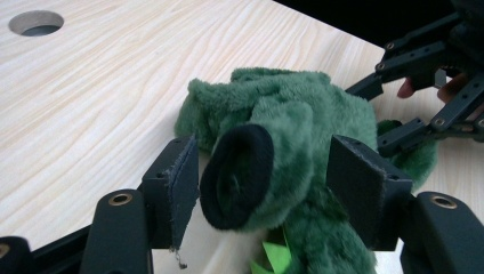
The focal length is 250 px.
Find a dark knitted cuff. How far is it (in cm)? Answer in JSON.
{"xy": [235, 177], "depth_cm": 12.1}
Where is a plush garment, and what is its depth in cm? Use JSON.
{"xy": [264, 119], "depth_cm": 13.2}
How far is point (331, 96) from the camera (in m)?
0.16
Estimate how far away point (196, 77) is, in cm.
26.0
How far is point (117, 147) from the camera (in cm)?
19.9
